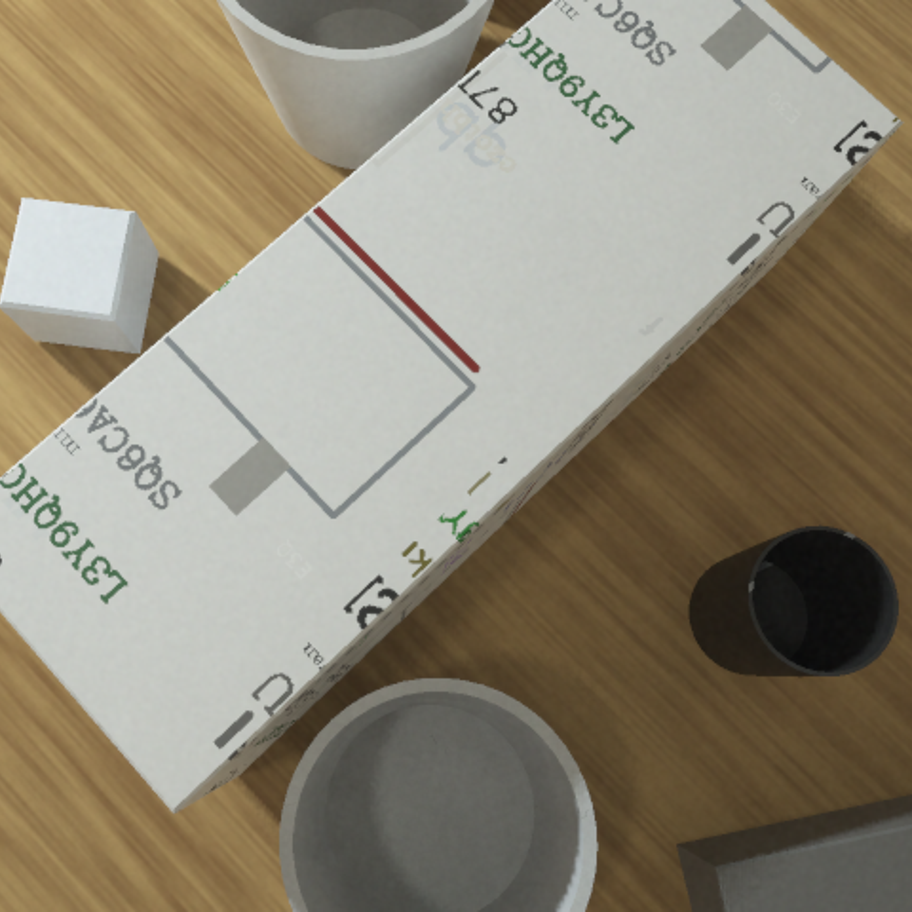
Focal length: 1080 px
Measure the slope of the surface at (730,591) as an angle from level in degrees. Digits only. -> 89
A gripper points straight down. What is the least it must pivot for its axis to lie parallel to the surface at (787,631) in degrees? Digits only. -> 90
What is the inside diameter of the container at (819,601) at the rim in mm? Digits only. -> 36
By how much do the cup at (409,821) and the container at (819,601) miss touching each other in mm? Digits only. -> 57
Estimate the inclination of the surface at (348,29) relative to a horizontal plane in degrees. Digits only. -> 0
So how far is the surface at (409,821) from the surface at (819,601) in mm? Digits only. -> 136
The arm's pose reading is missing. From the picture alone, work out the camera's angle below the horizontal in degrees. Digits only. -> 78
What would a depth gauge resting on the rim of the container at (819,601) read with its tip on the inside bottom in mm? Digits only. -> 57
